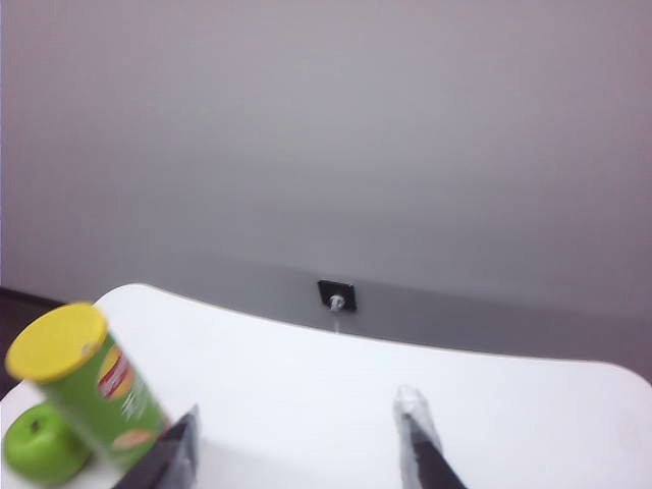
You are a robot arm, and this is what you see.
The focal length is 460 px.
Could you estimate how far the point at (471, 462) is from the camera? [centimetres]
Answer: 43.8 centimetres
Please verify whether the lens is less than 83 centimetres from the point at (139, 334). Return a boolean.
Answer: true
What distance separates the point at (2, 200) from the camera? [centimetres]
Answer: 131.0 centimetres
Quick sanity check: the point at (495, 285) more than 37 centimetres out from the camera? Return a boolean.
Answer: true
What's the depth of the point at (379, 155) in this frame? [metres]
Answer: 0.788 metres
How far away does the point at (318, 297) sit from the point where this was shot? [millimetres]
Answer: 1086 millimetres
